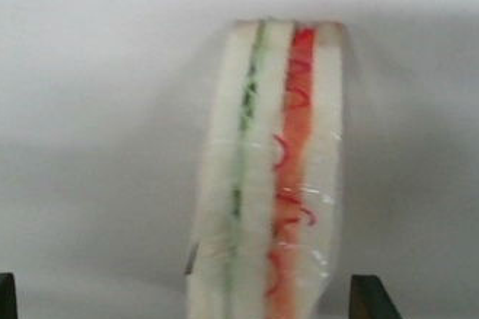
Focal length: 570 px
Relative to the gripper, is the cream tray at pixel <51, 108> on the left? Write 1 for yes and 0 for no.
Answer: 1
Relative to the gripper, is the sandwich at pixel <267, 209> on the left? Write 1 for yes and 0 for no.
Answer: 0
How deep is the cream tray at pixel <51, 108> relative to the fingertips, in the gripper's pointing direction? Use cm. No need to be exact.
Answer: That'd be 12 cm.
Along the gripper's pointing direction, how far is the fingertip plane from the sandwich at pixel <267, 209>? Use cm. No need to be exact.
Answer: Roughly 1 cm.
